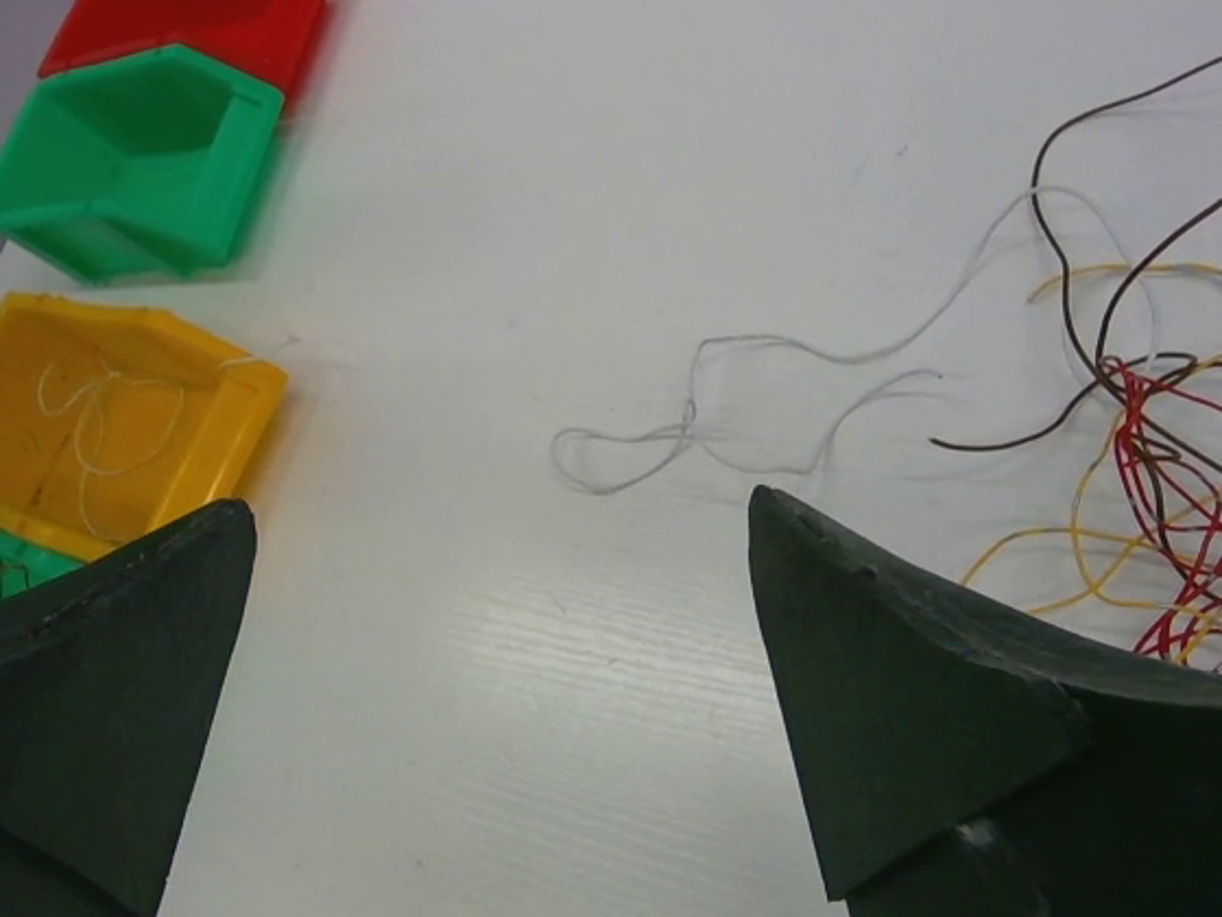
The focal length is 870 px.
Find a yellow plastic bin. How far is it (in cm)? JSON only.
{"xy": [110, 420], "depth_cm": 51.5}
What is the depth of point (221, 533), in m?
0.133
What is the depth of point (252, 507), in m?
0.443
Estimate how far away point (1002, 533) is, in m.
0.290
